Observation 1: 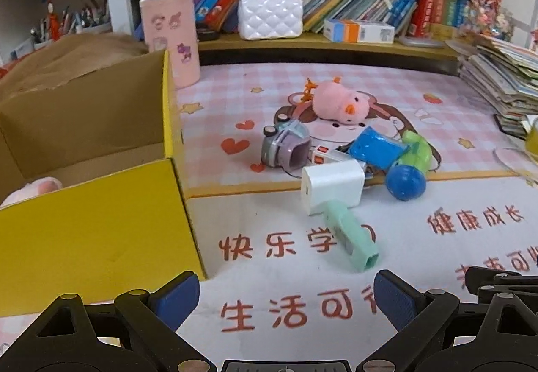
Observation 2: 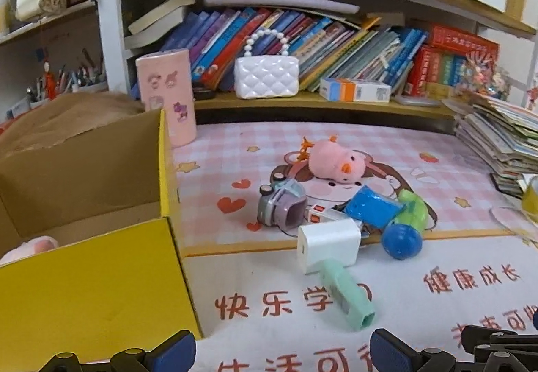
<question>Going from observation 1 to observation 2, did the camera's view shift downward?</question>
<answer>No</answer>
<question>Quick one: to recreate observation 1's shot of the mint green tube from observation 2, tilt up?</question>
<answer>No</answer>
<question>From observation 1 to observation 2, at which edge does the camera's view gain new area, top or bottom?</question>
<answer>Top</answer>
